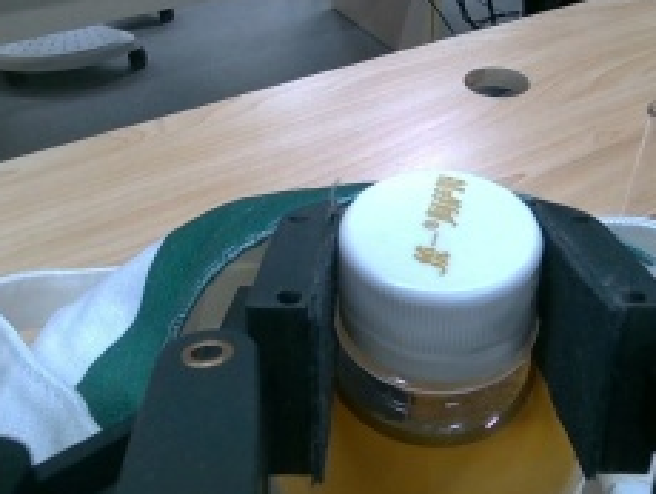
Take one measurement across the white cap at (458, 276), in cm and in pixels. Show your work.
Physical size ≈ 2.7 cm
Endpoints: (340, 276), (537, 276)
Size in the image = 537 - 340 = 197 px
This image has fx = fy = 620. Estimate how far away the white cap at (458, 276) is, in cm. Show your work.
Distance = focal length * physical size / size in the image = 620 * 2.7 / 197 = 8.5 cm
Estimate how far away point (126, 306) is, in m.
0.147
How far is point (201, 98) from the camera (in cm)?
166.7
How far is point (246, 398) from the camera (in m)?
0.061
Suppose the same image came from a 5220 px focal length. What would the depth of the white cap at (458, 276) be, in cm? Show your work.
Distance = focal length * physical size / size in the image = 5220 * 2.7 / 197 = 71.5 cm
